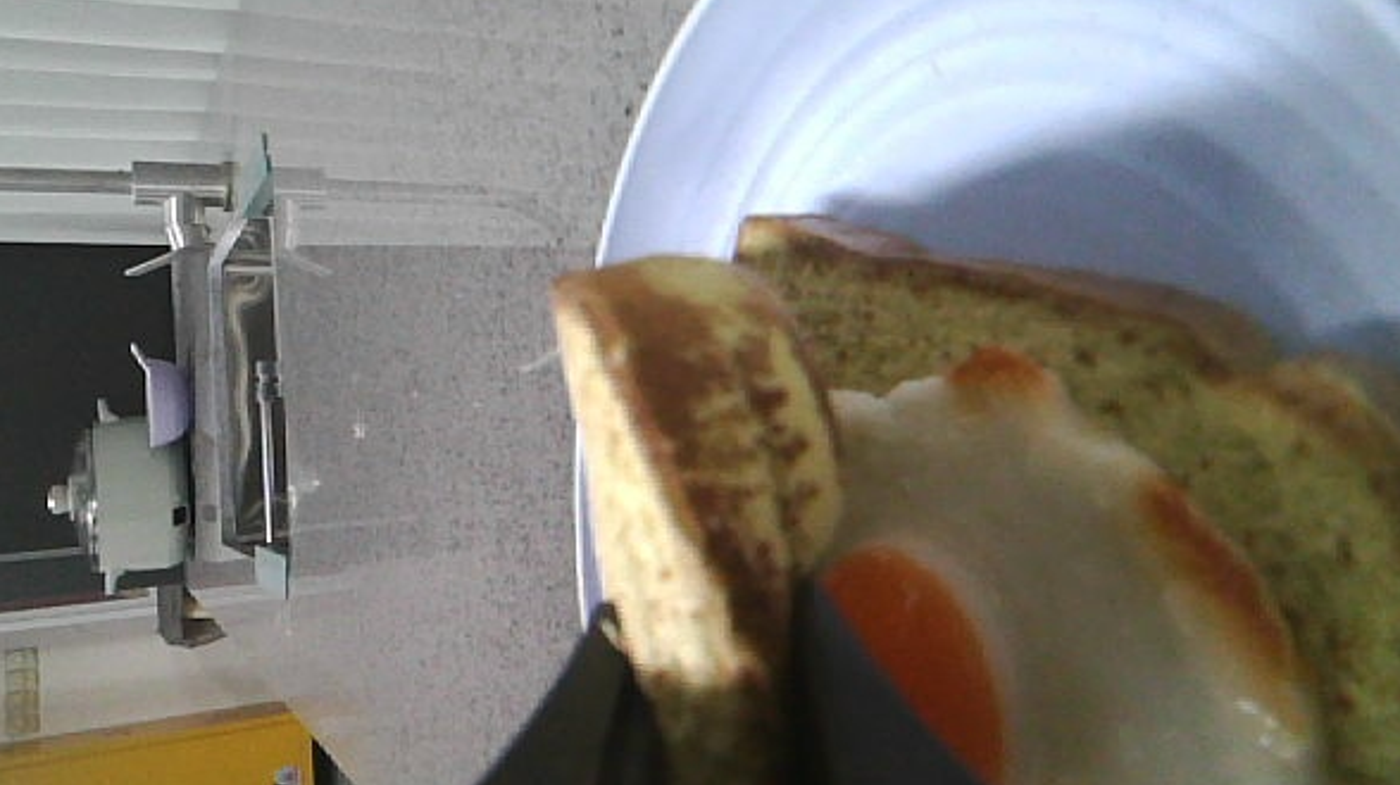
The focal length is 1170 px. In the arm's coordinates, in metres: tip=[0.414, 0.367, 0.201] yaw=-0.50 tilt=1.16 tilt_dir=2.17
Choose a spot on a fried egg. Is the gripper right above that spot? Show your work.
Fried egg: pixel (1072, 629)
Going straight down, the gripper lands at: (1065, 644)
Error right in the picture ≈ 0.001 m
Error up in the picture ≈ 0.002 m
Picture right, in the arm's axes = (cos(yaw), sin(yaw)) = (cos(-0.50), sin(-0.50)) = (0.878, -0.479)
Picture up, in the arm's axes = (-sin(yaw), cos(yaw)) = (0.479, 0.878)
Move = error right × picture right + error up × picture up = 0.001 × (0.878, -0.479) + 0.002 × (0.479, 0.878) = (0.002, 0.001) m
Target = tip + move = (0.414, 0.367) + (0.002, 0.001) = (0.416, 0.368) m
Length of the move = √(0.002² + 0.001²) = 0.002 m
Lined up (within 0.02 m)? 0.002 < 0.02, so yes
